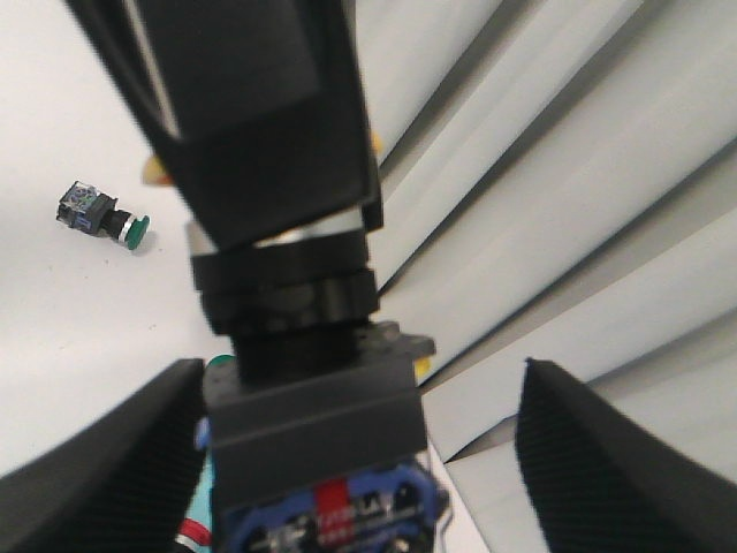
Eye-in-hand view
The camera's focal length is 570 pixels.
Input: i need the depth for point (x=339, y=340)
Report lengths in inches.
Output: 3.4 inches
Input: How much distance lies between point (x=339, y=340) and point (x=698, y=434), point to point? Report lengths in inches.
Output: 16.9 inches
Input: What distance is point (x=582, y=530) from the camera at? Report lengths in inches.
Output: 3.5 inches
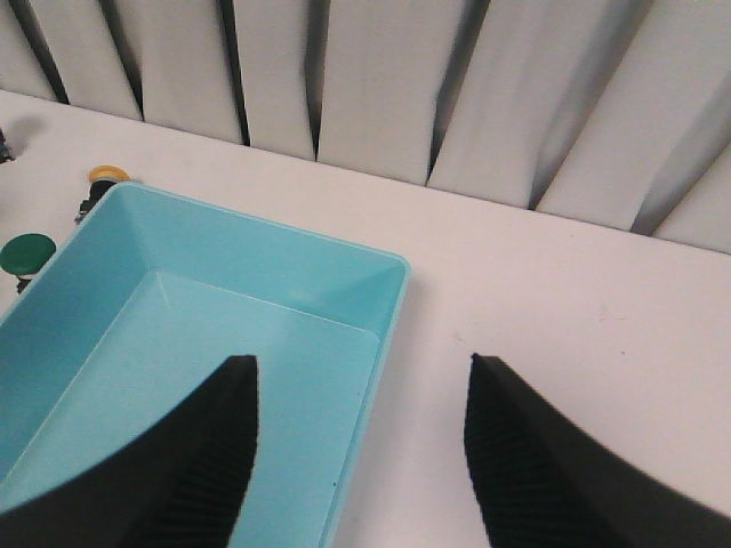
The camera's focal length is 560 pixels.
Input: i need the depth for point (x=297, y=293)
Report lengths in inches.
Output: 18.8 inches
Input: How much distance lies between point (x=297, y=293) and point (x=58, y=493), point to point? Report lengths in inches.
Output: 16.2 inches
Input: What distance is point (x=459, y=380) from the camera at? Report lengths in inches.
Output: 18.6 inches
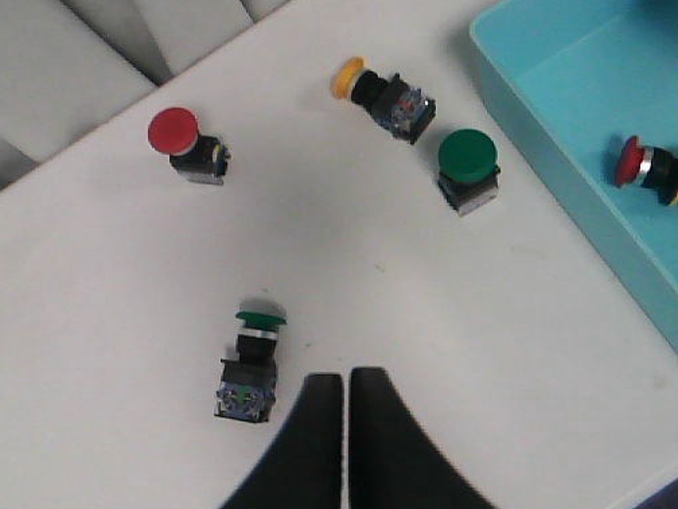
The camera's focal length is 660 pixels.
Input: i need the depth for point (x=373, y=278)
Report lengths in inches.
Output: 19.5 inches
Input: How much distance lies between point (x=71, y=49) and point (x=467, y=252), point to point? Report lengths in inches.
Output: 13.0 inches
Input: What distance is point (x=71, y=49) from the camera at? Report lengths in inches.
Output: 19.6 inches
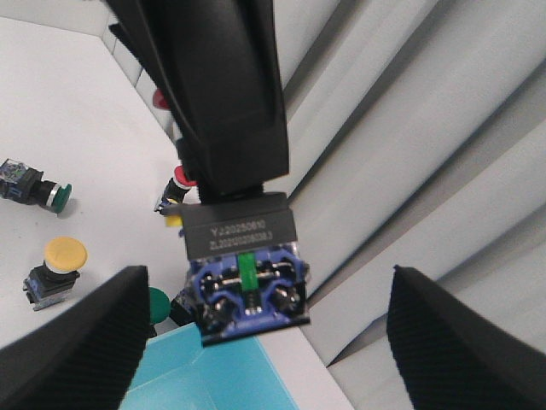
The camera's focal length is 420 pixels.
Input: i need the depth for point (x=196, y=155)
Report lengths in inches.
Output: 4.6 inches
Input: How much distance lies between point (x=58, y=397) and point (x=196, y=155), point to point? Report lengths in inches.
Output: 2.6 inches
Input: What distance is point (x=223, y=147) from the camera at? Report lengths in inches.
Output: 4.5 inches
